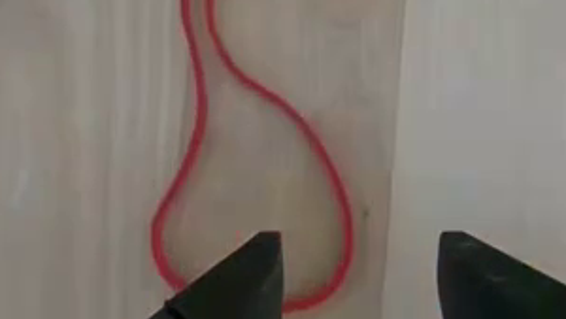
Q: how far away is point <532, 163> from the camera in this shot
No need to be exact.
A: Approximately 0.14 meters
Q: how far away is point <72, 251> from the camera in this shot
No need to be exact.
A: Approximately 0.14 meters
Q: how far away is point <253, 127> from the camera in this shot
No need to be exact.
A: Approximately 0.14 meters
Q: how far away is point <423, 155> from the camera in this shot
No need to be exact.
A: Approximately 0.14 meters
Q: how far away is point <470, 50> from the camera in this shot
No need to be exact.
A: Approximately 0.14 meters
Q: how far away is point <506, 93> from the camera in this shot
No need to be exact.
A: Approximately 0.14 meters
